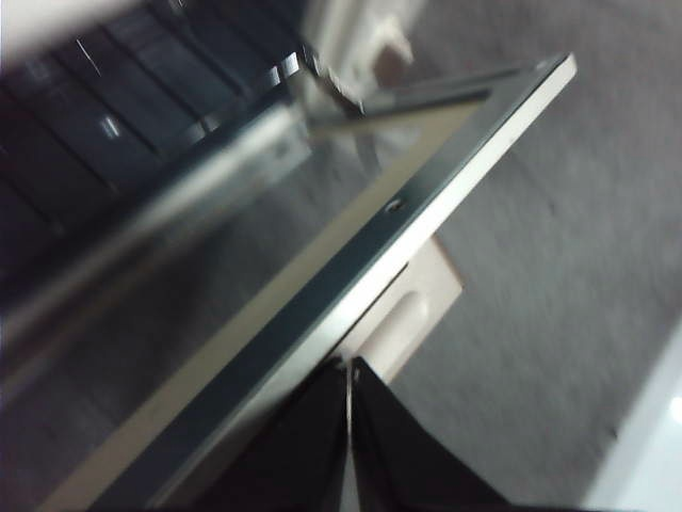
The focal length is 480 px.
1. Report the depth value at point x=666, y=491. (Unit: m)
Looks like 0.316 m.
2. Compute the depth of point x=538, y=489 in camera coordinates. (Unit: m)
Roughly 0.297 m.
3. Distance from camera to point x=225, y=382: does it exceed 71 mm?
yes
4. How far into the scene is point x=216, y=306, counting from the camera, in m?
0.280 m.
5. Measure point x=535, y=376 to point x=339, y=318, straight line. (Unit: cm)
About 25.8 cm.
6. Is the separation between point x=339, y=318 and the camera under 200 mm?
yes
